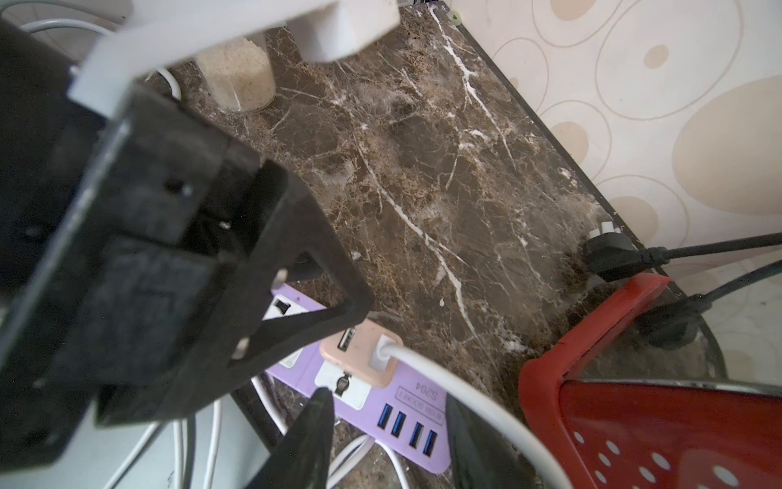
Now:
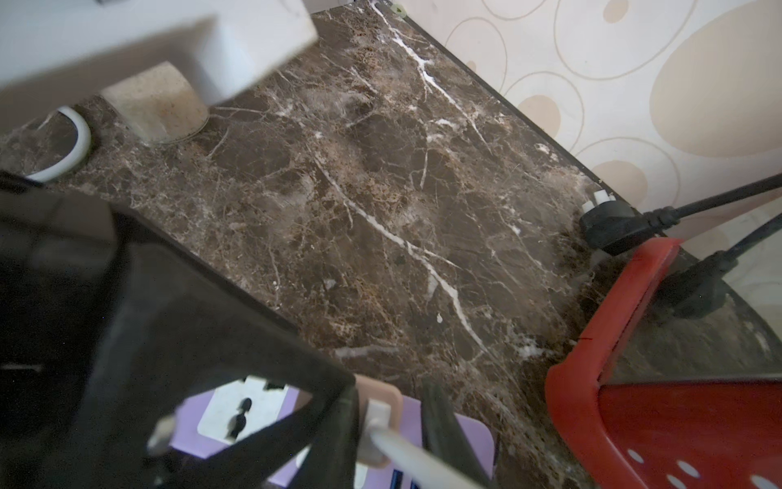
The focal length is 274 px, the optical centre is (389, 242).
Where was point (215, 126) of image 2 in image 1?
[279, 104]
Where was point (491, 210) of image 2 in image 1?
[505, 220]
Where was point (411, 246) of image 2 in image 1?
[428, 238]
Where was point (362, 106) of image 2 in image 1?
[406, 106]
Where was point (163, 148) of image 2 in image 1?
[235, 117]
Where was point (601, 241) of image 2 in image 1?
[598, 266]
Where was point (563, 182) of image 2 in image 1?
[576, 207]
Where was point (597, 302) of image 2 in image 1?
[582, 318]
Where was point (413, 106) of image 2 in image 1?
[452, 114]
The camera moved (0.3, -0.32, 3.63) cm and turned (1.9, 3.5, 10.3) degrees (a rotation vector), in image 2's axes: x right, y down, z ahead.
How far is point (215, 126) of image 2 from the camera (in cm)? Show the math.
Match in image 1: (279, 104)
Lens distortion: small, but non-square pixels can throw off triangulation
Depth ≈ 24.9 cm
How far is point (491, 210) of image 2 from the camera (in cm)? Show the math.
Match in image 1: (505, 220)
Lens distortion: small
Corrected for the turn = (505, 220) rotated by (-1.9, -3.5, -10.3) degrees = (481, 211)
Shift in x = 481 − 491 = -10 px
Pixels from centre = 481 − 389 = 92 px
Depth = (focal length × move right − pixels from centre × move ahead) ÷ shift = (274 × 0.3 − 92 × 3.63) ÷ (-10) = (82.2 − 333.96) ÷ (-10) = -251.76 ÷ (-10) = 25.2 cm
